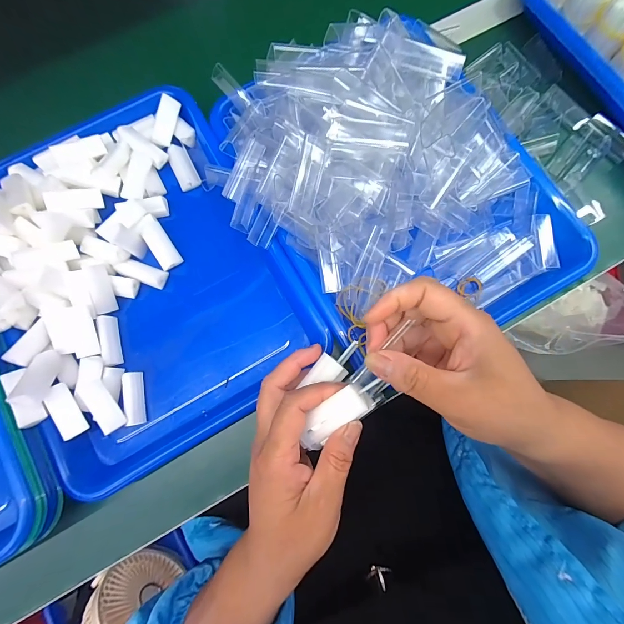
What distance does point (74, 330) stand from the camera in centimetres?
27.9

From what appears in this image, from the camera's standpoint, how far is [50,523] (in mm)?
240

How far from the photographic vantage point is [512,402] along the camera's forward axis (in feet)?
0.561

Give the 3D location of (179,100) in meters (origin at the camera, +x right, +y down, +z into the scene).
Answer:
(-0.134, -0.215, 0.319)

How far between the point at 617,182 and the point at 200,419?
49.1cm

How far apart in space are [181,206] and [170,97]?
4.08 inches

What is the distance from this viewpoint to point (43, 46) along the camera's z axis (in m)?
1.421

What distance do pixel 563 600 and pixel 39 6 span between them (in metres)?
2.063

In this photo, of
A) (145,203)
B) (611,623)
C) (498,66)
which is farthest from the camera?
(498,66)

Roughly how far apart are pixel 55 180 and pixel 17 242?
0.066 metres

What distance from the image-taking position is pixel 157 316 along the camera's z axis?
1.039ft

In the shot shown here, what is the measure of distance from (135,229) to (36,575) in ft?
1.298

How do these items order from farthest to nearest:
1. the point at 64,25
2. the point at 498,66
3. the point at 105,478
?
the point at 64,25
the point at 498,66
the point at 105,478

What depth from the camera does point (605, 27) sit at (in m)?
0.309

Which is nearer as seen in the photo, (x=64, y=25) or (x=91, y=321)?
(x=91, y=321)

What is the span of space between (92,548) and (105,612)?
101 millimetres

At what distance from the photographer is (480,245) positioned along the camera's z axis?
0.989 feet

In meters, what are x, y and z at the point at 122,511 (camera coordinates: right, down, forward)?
(-0.266, 0.281, 0.442)

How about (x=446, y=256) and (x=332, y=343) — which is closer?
(x=332, y=343)

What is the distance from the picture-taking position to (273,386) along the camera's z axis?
0.218 metres

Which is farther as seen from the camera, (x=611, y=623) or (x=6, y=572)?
(x=6, y=572)

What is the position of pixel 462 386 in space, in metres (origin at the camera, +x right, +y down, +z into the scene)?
(0.082, 0.041, 0.172)

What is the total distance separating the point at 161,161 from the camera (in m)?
0.321
